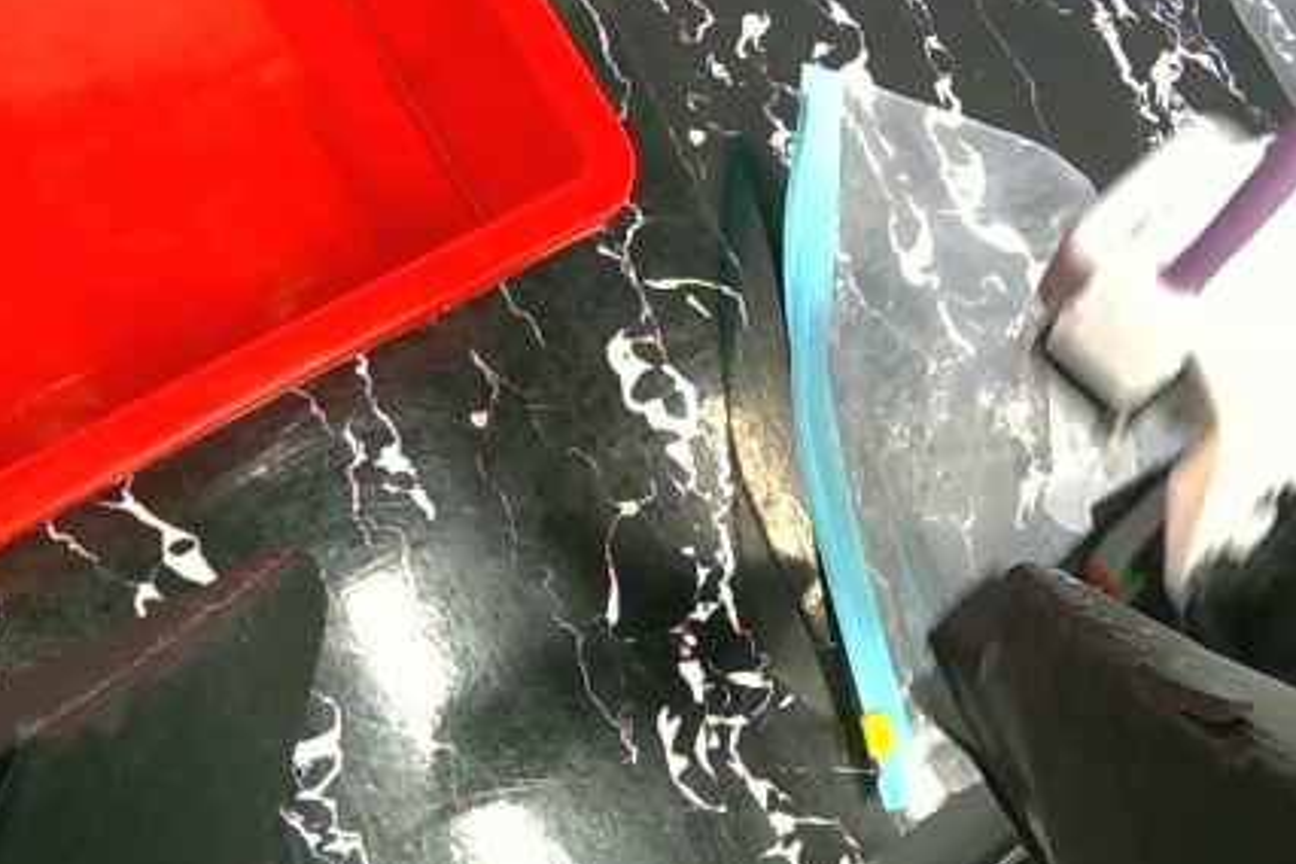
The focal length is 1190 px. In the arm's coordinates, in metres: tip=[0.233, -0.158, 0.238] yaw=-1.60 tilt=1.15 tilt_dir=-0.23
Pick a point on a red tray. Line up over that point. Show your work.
Red tray: pixel (138, 74)
Going straight down, the gripper lands at: (357, 662)
Error right in the picture ≈ -0.078 m
Error up in the picture ≈ 0.173 m
Picture right, in the arm's axes = (cos(yaw), sin(yaw)) = (cos(-1.60), sin(-1.60)) = (-0.029, -1.000)
Picture up, in the arm's axes = (-sin(yaw), cos(yaw)) = (1.000, -0.029)
Move = error right * picture right + error up * picture up = -0.078 * (-0.029, -1.000) + 0.173 * (1.000, -0.029) = (0.175, 0.073) m
Goal = tip + move = (0.233, -0.158) + (0.175, 0.073) = (0.408, -0.085) m
Distance to move = sqrt(0.175^2 + 0.073^2) = 0.190 m
Lined up already (within 0.02 m)? 0.190 >= 0.02, so no
